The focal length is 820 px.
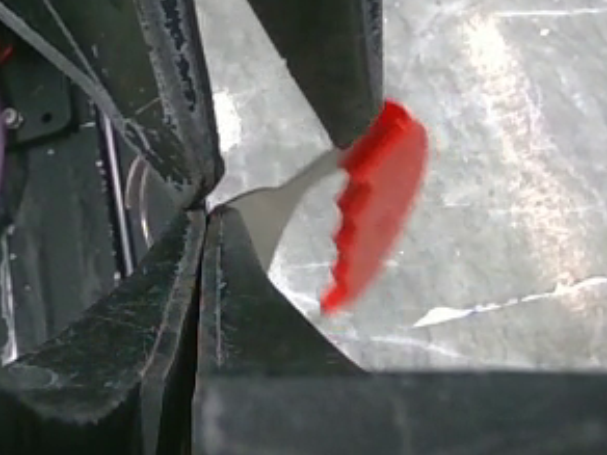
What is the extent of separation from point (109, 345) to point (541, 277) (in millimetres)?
330

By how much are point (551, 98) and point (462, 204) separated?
0.07 m

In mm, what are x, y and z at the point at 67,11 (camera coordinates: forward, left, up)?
(141, 43, 39)

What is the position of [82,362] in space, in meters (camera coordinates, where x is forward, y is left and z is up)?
(0.080, 0.021, -0.013)

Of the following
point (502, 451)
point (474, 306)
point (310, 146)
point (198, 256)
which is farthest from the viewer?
point (310, 146)

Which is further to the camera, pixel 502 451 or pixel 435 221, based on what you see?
pixel 435 221

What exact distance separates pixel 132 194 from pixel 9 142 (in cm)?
8.0

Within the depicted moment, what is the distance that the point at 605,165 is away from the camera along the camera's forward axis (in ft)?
1.29

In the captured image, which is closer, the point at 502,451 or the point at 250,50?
the point at 502,451

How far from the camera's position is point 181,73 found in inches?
4.93

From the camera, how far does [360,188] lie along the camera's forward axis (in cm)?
18.6

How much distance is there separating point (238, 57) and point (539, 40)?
0.16 m

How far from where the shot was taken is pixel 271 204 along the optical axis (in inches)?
6.97

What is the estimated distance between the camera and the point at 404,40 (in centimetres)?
42.9

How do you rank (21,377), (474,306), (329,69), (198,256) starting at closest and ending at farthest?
(21,377) < (198,256) < (329,69) < (474,306)

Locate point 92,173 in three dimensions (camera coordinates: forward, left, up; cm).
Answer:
(44.7, 11.7, 3.0)

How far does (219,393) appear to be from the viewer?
0.114 feet

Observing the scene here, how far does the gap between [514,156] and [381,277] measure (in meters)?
0.09

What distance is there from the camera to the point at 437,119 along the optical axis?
41.6cm

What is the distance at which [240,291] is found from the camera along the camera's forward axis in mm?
102

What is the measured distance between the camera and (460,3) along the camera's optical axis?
1.401 ft

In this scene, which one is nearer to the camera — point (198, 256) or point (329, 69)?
point (198, 256)

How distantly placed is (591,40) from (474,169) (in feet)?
0.29
